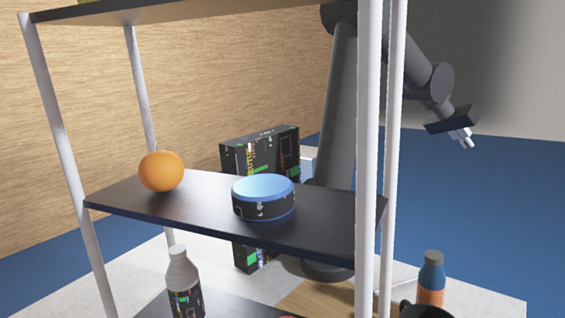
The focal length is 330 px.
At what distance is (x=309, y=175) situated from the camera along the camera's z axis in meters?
2.050

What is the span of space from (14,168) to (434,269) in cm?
259.3

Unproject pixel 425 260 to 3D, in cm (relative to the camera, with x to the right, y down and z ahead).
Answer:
(24.3, 17.2, 55.7)

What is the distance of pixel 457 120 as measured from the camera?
90.6 cm

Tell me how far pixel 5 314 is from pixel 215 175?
1.894m

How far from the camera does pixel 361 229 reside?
1.008 ft

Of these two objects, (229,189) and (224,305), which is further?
(224,305)

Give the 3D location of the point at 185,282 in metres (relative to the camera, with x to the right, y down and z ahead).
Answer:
(-0.163, 0.208, 0.555)

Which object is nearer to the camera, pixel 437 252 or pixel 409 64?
pixel 437 252

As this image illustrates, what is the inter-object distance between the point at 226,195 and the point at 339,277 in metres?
0.353

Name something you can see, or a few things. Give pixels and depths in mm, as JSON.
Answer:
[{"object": "can", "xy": [262, 197], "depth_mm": 404}, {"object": "bottle", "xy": [183, 285], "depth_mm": 555}]

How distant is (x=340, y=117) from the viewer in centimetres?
64.4

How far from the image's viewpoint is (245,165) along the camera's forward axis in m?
0.681

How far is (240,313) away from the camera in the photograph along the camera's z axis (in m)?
0.629

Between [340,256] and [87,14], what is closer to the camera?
[340,256]

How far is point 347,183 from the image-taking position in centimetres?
68.3

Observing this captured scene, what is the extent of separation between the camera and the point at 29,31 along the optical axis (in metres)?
0.431

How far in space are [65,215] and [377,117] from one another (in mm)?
2793
